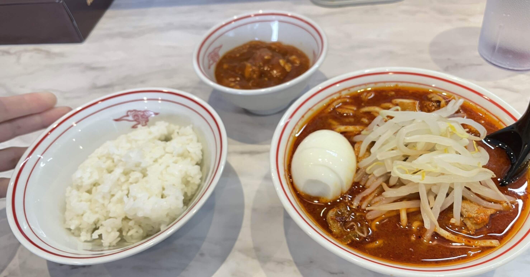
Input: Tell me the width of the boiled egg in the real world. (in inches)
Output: 1.8 in.
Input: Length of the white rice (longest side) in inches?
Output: 4.5 in.
